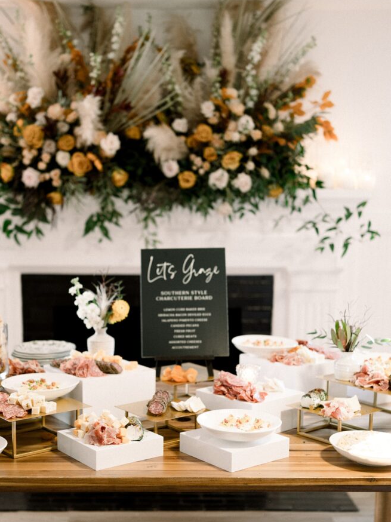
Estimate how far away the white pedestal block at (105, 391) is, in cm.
191.3
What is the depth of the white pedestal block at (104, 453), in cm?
160.7
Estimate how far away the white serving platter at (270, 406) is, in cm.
185.6
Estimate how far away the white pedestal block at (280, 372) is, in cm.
209.0
